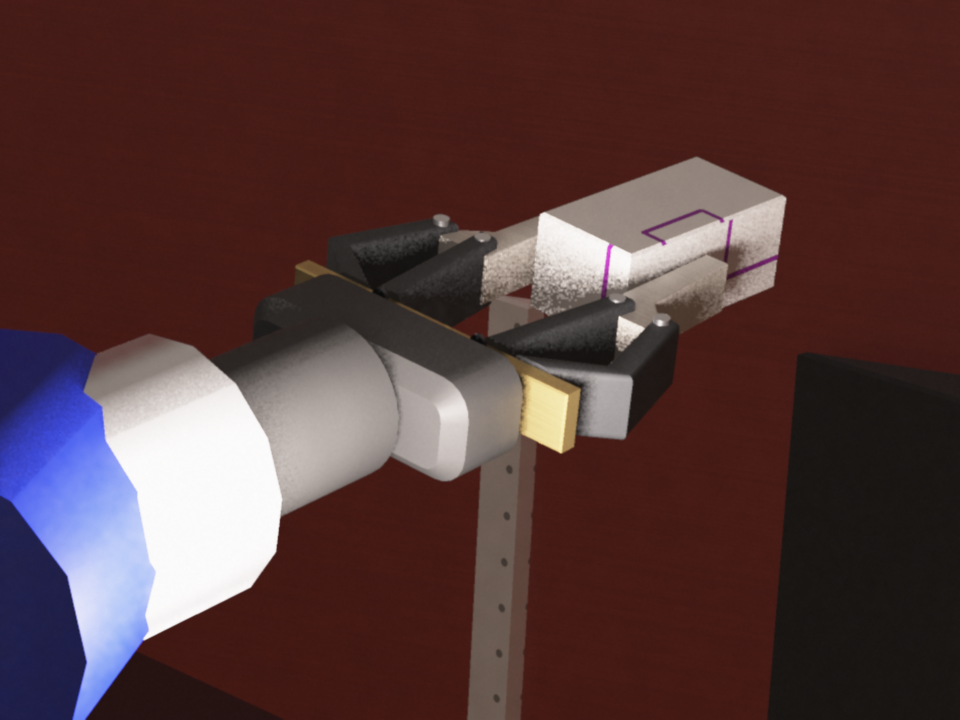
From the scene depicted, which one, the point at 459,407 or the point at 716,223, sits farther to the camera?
the point at 716,223

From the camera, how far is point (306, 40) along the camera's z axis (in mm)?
3273

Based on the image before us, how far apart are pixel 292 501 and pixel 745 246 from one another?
18.6 cm

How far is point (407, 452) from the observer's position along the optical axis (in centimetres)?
79.5

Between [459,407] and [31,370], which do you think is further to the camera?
[459,407]

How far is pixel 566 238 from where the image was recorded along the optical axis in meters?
0.87

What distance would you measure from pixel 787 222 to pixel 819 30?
19.5 centimetres

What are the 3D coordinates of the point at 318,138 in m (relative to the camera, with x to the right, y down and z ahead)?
(-0.168, -0.230, 3.297)

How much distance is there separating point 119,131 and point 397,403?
2621 mm

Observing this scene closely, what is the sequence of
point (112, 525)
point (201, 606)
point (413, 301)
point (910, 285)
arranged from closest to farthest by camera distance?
1. point (112, 525)
2. point (201, 606)
3. point (413, 301)
4. point (910, 285)

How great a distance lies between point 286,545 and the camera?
11.265 ft

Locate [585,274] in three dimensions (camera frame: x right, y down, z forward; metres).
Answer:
(0.029, -0.023, 0.871)

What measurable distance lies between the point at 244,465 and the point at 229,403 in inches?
0.60

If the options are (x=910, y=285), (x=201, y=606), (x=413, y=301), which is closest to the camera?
(x=201, y=606)

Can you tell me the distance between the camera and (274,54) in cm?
329.0

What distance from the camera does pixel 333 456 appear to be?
774 millimetres

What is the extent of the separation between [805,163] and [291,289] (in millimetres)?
2335

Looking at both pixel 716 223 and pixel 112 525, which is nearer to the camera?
pixel 112 525

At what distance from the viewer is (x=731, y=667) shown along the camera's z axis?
3.29 m

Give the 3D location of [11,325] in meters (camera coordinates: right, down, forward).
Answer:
(-0.514, -0.038, 3.483)

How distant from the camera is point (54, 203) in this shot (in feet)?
11.24

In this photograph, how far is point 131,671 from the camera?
1365 millimetres

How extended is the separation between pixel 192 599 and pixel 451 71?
2514 millimetres
